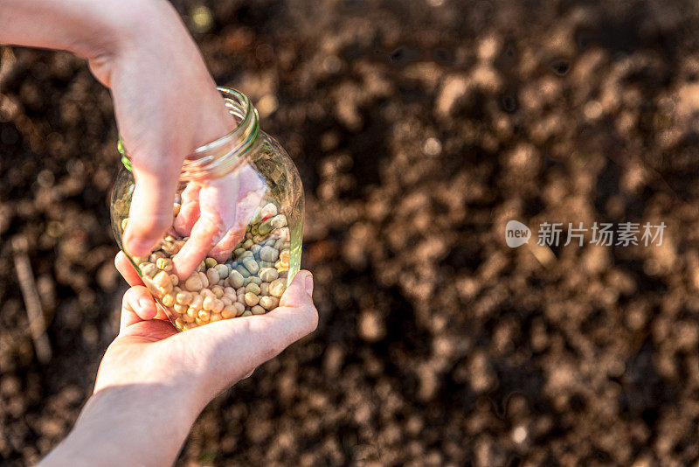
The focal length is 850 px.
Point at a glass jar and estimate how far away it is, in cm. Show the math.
Pixel: (240, 219)
Edge pixels: (186, 329), (256, 110)
Apparent size = √((256 − 186)² + (329 − 110)²) = 230 px
Physical size ≈ 13.3 cm
Distance = focal length × physical size / apparent size = 850 × 13.3 / 230 = 49.2 cm
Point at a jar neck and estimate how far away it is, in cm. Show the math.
Pixel: (223, 146)
Edge pixels: (128, 169), (258, 120)
Apparent size = √((258 − 128)² + (169 − 120)²) = 139 px
Physical size ≈ 7.5 cm
Distance = focal length × physical size / apparent size = 850 × 7.5 / 139 = 45.9 cm
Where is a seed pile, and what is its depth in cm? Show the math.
Pixel: (225, 278)
Edge pixels: (155, 296), (288, 254)
Apparent size = √((288 − 155)² + (296 − 254)²) = 139 px
Physical size ≈ 8.1 cm
Distance = focal length × physical size / apparent size = 850 × 8.1 / 139 = 49.5 cm
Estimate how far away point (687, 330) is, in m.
0.722
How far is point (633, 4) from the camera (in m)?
0.722
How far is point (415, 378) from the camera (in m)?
0.727
